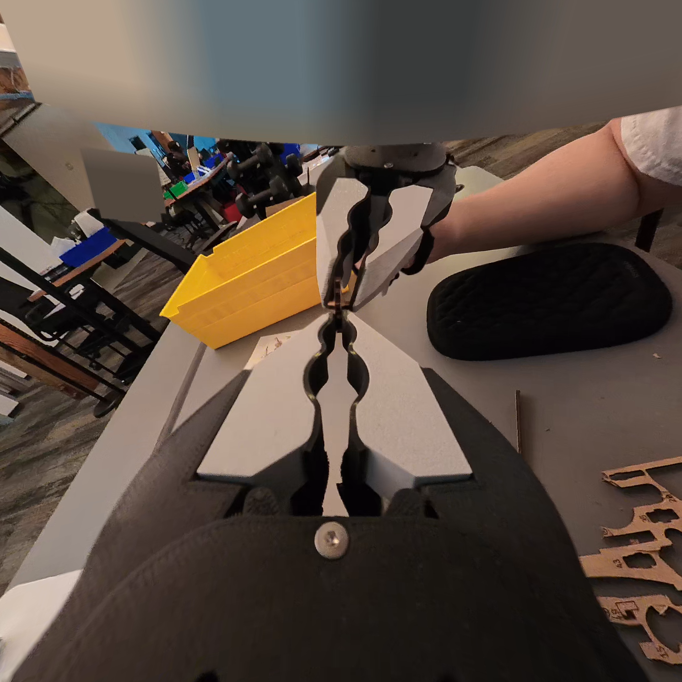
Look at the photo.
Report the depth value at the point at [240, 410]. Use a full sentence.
The range from the camera to the point at [240, 410] is 8.1 cm.
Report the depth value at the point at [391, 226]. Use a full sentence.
The range from the camera to the point at [391, 226] is 16.8 cm.
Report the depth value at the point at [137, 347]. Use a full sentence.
The range from the camera to the point at [137, 347] is 182.4 cm.
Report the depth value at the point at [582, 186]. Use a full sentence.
The range from the camera to the point at [582, 186] is 28.6 cm.
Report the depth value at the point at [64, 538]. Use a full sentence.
The range from the camera to the point at [64, 538] is 34.6 cm.
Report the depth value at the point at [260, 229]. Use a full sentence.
The range from the camera to the point at [260, 229] is 56.1 cm.
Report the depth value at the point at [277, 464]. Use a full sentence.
The depth of the point at [277, 464] is 6.7 cm.
